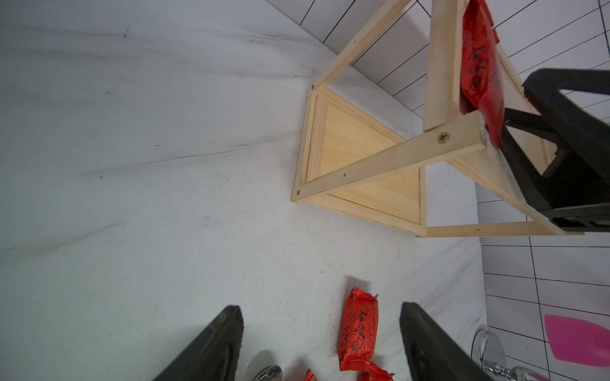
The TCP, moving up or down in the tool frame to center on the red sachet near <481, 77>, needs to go 8.7 cm up.
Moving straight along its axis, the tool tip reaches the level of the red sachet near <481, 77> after 8.5 cm.
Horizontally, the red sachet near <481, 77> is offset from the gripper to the right.
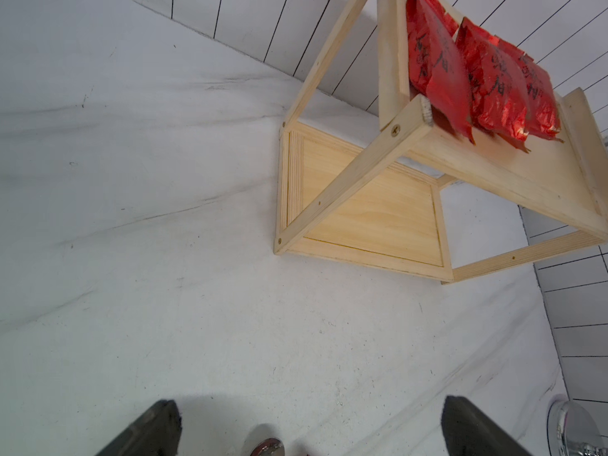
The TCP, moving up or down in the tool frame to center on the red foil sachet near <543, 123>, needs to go 7.2 cm up.
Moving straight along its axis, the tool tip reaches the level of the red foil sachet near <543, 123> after 18.1 cm.
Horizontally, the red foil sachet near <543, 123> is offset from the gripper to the right.
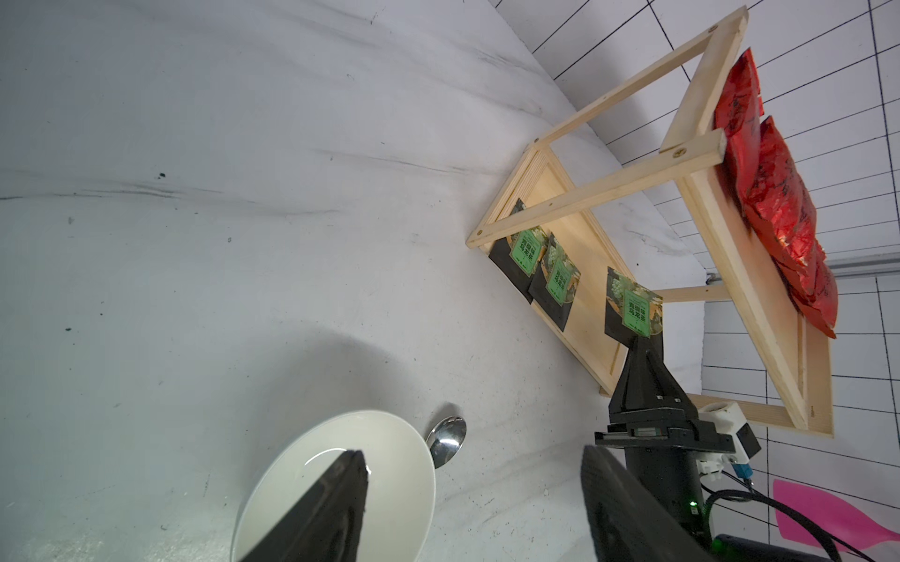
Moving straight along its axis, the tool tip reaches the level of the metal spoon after 13.8 cm.
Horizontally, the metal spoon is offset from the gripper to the left.
